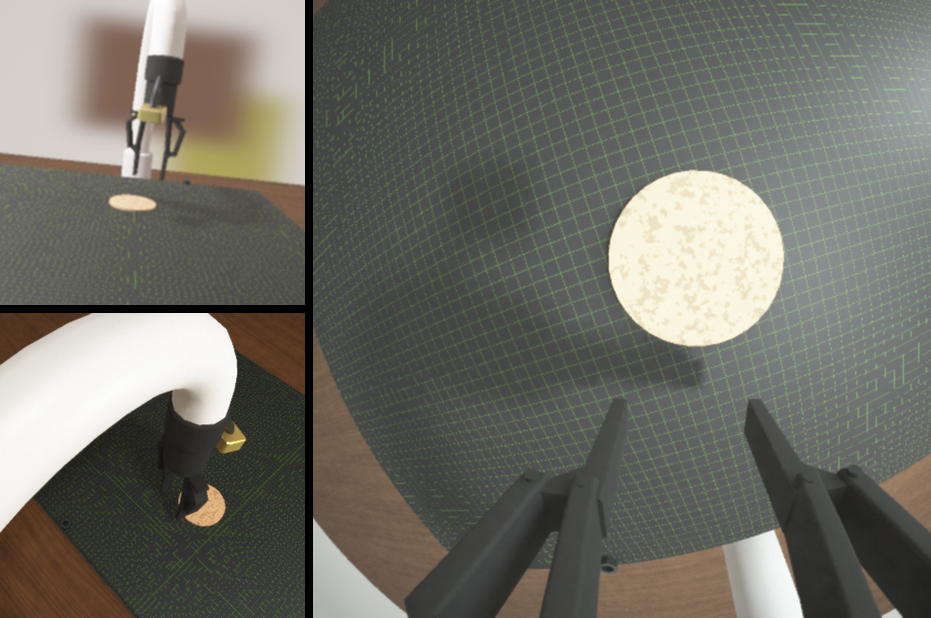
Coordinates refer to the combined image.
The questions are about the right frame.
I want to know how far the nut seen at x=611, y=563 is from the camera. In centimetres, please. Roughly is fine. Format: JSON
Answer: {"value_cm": 21}
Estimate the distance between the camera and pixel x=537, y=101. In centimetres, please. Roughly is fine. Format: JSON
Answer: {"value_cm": 15}
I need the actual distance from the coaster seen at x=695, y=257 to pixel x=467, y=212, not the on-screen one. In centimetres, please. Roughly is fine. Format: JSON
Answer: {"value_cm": 13}
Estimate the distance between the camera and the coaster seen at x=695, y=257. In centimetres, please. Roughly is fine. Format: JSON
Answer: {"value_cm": 15}
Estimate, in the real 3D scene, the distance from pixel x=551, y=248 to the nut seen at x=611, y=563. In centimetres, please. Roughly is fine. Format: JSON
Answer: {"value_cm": 24}
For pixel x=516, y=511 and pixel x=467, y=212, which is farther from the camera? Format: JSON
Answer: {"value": "pixel x=467, y=212"}
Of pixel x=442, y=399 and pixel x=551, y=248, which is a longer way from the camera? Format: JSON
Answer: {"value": "pixel x=442, y=399"}
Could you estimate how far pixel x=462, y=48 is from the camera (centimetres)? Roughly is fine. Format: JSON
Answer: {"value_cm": 14}
